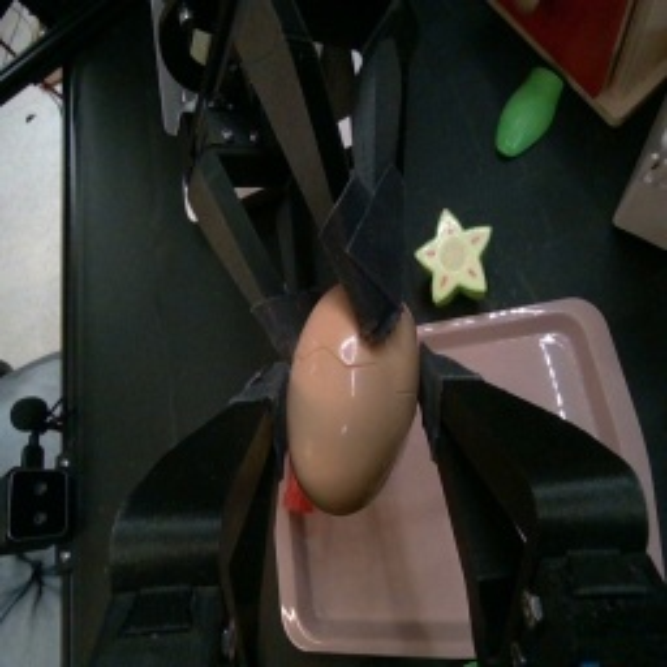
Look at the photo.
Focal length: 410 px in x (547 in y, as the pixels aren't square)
<question>How much distance separates the camera from the spot at pixel (110, 347) in inches? Leave out the unit.</question>
<answer>14.9</answer>
<question>Give me the range from the camera to the spot at pixel (459, 144). Report lengths in inches. Leave out the unit.</question>
<answer>12.2</answer>
<question>How do the spot at pixel (87, 71) and the spot at pixel (89, 452) compare, which is closer to the camera?</question>
<answer>spot at pixel (89, 452)</answer>
<question>Please compute the straight-line distance between the spot at pixel (321, 577) and the spot at pixel (87, 71). Report lengths in inches. Leave out the unit.</question>
<answer>21.0</answer>
